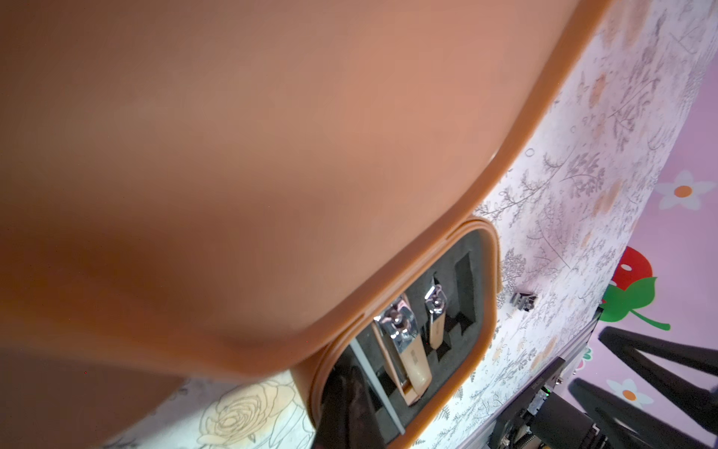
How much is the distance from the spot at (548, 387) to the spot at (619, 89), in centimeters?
37.1 cm.
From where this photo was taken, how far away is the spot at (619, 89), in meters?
0.188 m.
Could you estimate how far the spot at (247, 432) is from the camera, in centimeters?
9.7 cm.
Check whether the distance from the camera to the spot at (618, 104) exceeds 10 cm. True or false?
True.
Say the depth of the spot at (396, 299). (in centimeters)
10.6 cm.
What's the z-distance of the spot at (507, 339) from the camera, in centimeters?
23.5 cm.
